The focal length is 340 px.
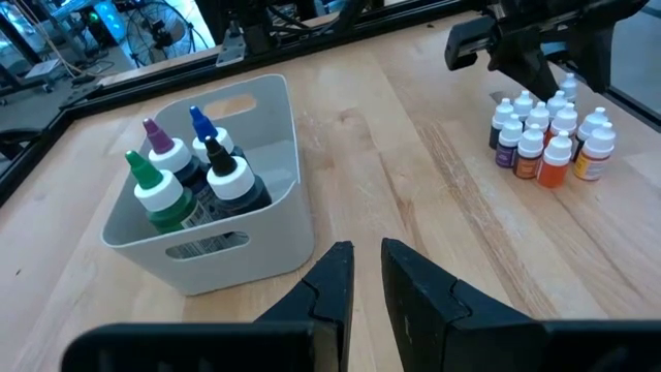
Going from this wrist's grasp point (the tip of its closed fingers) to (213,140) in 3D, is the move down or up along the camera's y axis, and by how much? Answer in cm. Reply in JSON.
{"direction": "up", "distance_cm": 4.8}

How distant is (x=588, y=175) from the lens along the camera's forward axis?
0.858 ft

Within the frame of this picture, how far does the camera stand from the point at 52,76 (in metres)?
3.288

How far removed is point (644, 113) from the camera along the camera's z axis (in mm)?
303

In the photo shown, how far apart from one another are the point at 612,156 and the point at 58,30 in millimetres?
4528

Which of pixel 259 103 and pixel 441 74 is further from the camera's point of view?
pixel 441 74

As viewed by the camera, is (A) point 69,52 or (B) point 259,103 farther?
(A) point 69,52

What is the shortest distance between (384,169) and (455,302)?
0.871ft

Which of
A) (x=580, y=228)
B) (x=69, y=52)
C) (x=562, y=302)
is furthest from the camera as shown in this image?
(x=69, y=52)

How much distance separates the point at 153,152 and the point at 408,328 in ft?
0.736

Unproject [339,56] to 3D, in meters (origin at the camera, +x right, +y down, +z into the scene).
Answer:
(0.010, -0.212, 0.533)

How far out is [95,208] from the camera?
386mm

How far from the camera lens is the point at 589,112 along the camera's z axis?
1.051 feet

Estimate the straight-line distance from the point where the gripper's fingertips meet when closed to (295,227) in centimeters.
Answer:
13.1

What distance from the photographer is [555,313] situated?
203 millimetres

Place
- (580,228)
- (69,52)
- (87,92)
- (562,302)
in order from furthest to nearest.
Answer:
1. (69,52)
2. (87,92)
3. (580,228)
4. (562,302)

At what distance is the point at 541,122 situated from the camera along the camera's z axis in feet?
0.899

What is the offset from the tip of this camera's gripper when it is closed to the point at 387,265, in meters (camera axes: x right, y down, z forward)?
(0.005, 0.002, -0.015)

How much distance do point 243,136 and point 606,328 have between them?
378mm

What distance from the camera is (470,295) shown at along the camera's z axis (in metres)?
0.068

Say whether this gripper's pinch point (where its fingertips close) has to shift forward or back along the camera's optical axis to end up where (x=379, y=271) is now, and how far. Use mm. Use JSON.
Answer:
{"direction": "forward", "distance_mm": 140}

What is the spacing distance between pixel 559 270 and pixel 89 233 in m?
0.434

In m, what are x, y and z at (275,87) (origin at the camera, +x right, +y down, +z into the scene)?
(-0.060, -0.105, 0.344)

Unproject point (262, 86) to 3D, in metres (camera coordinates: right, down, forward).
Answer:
(-0.073, -0.106, 0.345)

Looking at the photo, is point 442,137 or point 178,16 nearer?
point 442,137

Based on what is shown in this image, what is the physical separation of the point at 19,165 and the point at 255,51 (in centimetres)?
38.9

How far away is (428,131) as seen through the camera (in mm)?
352
